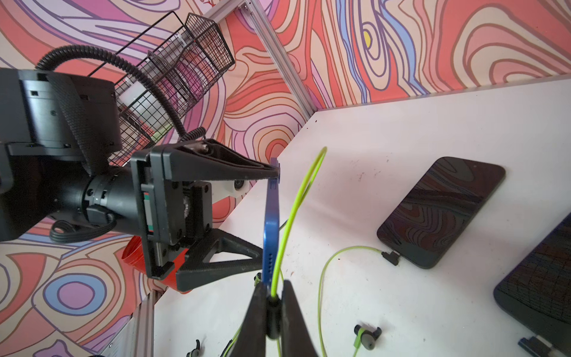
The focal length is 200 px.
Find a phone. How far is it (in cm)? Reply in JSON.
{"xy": [442, 213], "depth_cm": 24.7}
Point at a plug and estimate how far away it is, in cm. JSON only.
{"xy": [391, 258], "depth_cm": 24.9}
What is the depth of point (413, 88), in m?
0.444
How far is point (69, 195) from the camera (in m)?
0.173
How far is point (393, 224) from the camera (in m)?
0.274
